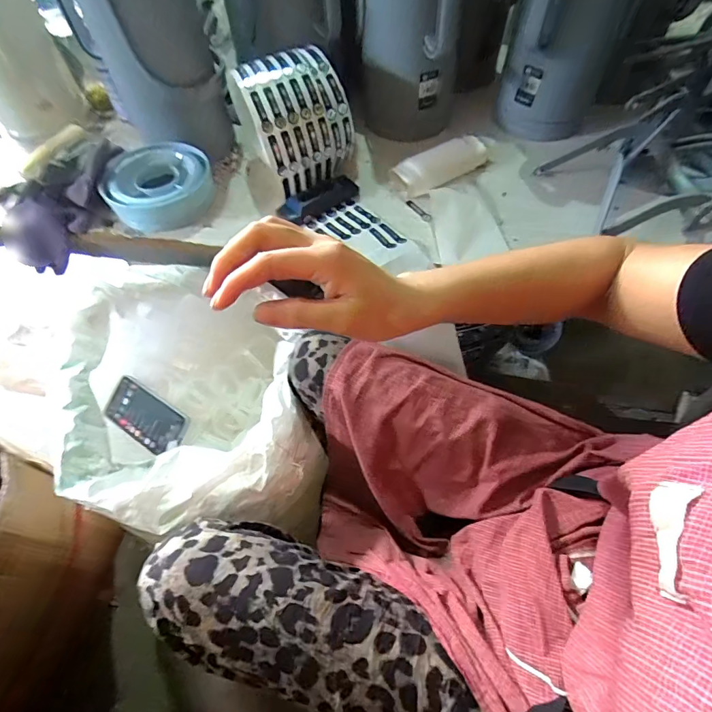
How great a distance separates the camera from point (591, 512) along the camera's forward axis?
0.422 metres

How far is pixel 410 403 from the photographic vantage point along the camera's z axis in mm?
521

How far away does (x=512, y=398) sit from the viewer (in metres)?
0.559

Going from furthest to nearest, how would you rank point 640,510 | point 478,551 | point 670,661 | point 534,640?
point 478,551 > point 534,640 > point 640,510 > point 670,661

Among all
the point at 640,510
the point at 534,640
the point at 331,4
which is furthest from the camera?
the point at 331,4

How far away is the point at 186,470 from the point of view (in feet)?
1.714

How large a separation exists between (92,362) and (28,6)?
59.0 centimetres

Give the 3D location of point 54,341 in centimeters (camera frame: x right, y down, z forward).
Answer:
(-62.9, -3.1, 88.3)

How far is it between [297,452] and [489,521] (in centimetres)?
25.8

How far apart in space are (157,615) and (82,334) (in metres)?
0.363

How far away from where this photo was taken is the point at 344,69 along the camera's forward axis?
722mm

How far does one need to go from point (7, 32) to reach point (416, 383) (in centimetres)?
81.5

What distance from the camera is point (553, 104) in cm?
70.7

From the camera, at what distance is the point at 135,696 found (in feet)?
2.361

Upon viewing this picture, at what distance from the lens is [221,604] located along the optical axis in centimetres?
39.2

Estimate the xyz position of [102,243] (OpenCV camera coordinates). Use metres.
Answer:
(-0.379, -0.168, 0.632)

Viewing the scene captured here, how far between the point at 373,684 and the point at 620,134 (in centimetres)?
78.5

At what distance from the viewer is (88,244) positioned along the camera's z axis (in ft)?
2.078

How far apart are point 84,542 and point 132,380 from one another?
341 millimetres

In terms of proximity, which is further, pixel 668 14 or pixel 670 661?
pixel 668 14

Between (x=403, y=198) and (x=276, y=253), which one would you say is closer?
(x=276, y=253)

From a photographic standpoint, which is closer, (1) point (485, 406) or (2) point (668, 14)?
(1) point (485, 406)

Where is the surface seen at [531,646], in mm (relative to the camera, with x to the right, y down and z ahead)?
(162, 268, 390)
